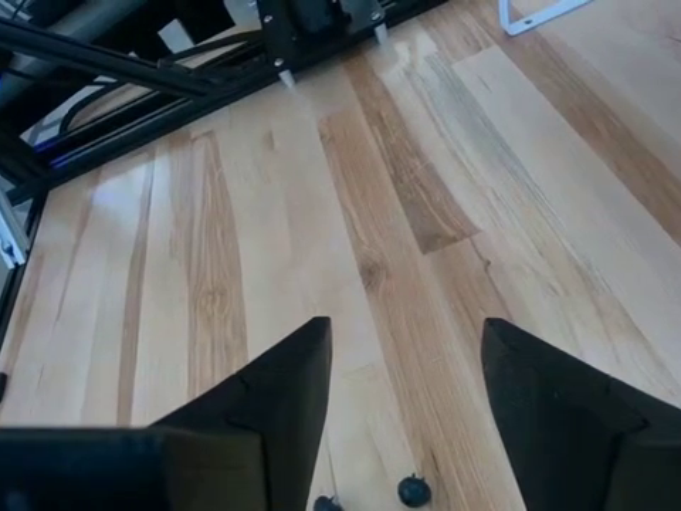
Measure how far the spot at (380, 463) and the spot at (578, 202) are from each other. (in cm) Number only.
19.5
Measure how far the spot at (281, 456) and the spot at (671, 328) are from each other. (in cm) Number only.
23.1
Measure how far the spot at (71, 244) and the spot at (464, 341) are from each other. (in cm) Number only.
39.4
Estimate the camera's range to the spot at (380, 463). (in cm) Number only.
23.6
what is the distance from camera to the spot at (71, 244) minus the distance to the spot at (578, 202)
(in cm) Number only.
18.2
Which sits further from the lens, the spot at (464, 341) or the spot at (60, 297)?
spot at (60, 297)
